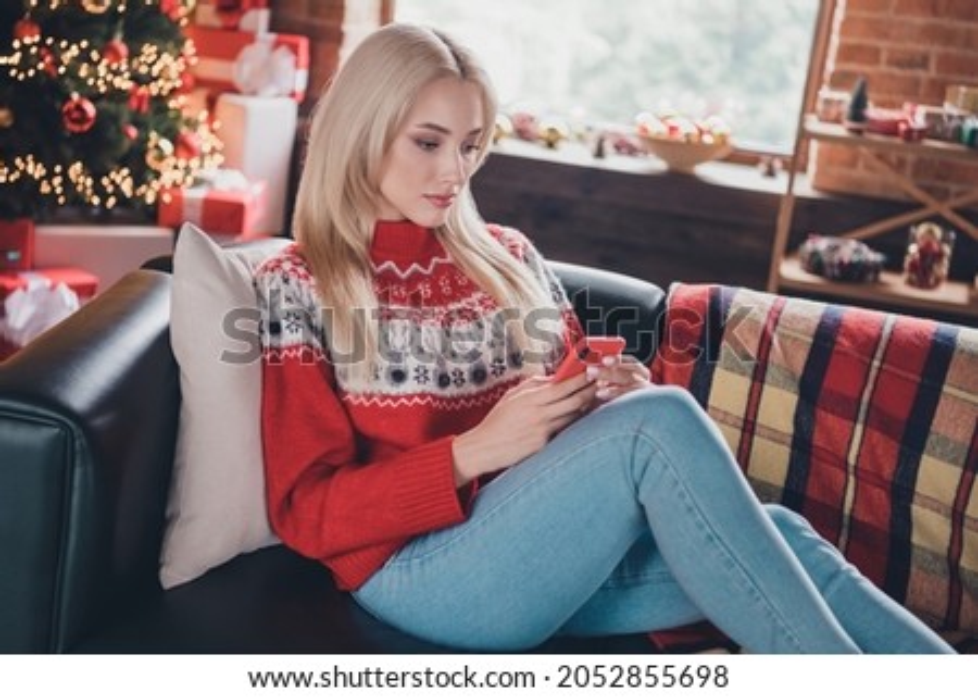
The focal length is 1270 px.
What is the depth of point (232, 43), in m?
3.738
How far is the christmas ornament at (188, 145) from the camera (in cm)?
348.8
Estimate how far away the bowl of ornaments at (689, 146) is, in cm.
357.2
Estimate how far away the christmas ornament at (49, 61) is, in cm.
313.5
